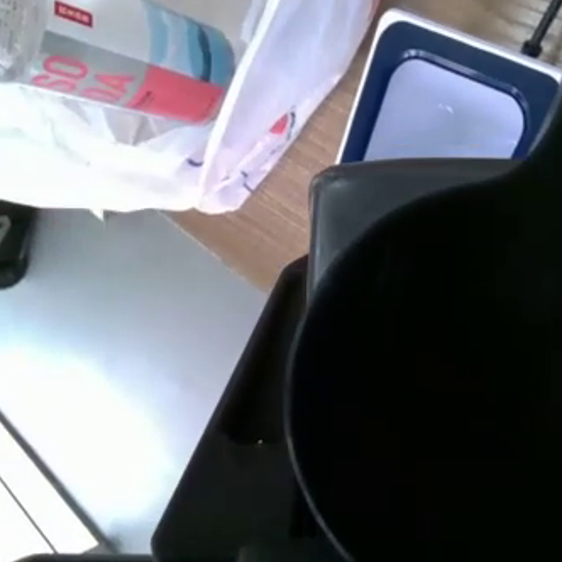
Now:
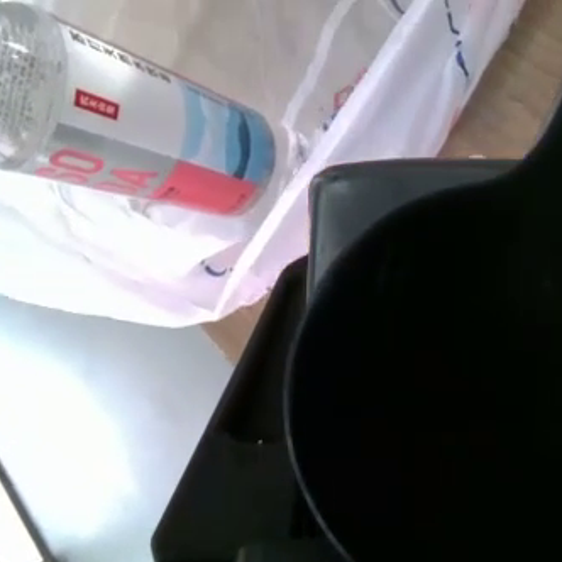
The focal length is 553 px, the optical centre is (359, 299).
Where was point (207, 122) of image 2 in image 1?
[169, 29]
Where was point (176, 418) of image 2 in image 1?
[200, 390]
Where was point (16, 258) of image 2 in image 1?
[27, 171]
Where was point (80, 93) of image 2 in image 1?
[58, 4]
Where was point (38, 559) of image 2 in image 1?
[93, 542]
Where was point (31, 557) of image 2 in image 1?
[86, 541]
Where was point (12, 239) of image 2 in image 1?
[22, 156]
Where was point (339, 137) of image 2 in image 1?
[276, 13]
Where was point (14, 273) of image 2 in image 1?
[28, 184]
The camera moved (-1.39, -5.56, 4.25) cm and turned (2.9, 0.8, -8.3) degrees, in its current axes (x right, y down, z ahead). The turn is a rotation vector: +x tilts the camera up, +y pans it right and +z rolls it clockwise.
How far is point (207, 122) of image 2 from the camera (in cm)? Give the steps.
Match in image 1: (169, 29)
Lens distortion: small
Without the rotation = (169, 29) rotated by (-2.9, -0.8, 8.3) degrees = (203, 37)
Disparity in y = 37 − 122 = -85 px
Pixels from centre = 37 − 299 = -262 px
Depth = (focal length × move down − pixels from centre × move ahead) ÷ disparity = (553 × (-5.56) − (-262) × 4.25) ÷ (-85) = (-3074.68 − (-1113.5)) ÷ (-85) = -1961.18 ÷ (-85) = 23.1 cm
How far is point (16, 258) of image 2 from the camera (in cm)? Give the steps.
Match in image 1: (27, 171)
Lens distortion: small
Without the rotation = (27, 171) rotated by (-2.9, -0.8, 8.3) degrees = (41, 152)
Disparity in y = 152 − 258 = -106 px
Pixels from centre = 152 − 299 = -147 px
Depth = (focal length × move down − pixels from centre × move ahead) ÷ disparity = (553 × (-5.56) − (-147) × 4.25) ÷ (-106) = (-3074.68 − (-624.75)) ÷ (-106) = -2449.93 ÷ (-106) = 23.1 cm
